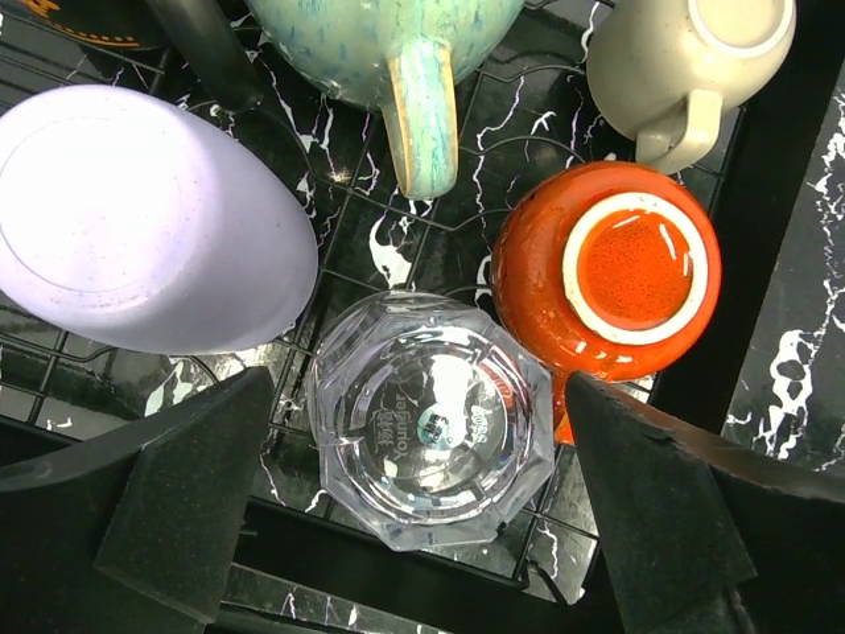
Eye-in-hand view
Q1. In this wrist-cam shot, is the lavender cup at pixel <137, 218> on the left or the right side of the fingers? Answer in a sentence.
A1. In the photo, the lavender cup at pixel <137, 218> is found to the left of the gripper.

